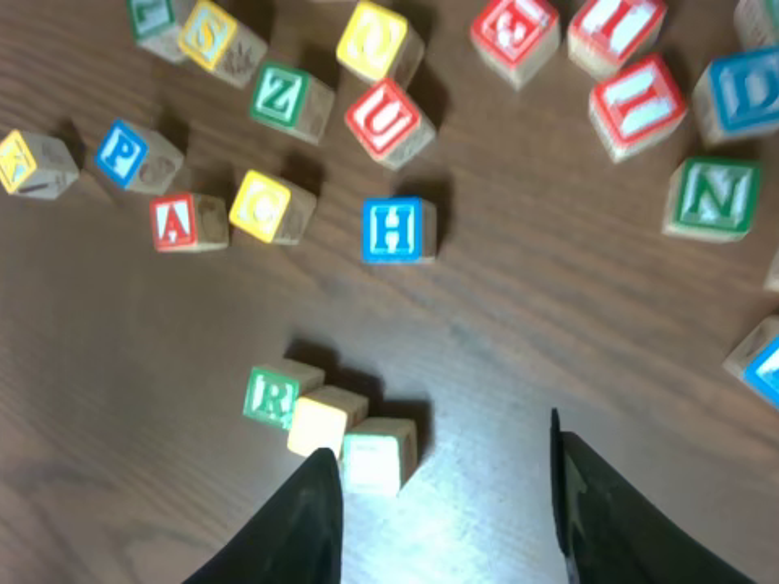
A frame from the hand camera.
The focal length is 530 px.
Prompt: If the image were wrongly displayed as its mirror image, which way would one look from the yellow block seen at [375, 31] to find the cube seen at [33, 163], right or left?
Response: right

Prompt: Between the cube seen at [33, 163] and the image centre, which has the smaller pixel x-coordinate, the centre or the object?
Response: the object

